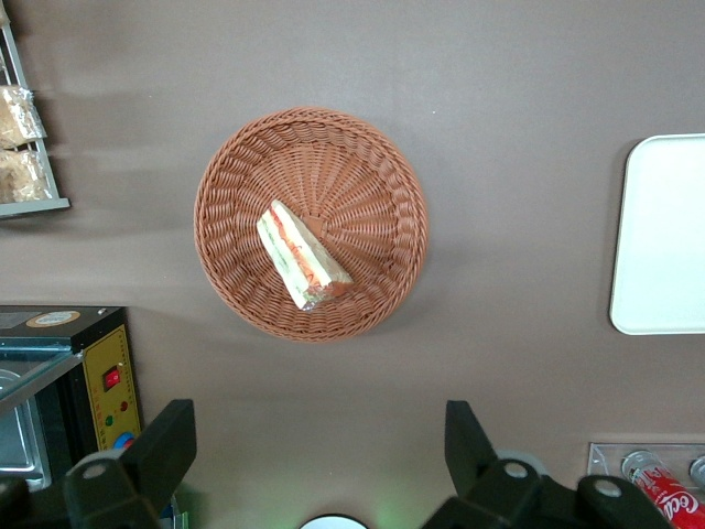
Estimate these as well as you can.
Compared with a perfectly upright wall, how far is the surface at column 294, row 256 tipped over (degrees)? 49°
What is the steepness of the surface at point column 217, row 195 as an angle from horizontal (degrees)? 57°
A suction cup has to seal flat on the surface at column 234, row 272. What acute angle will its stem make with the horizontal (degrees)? 38°
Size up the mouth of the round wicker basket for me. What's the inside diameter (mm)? 276 millimeters
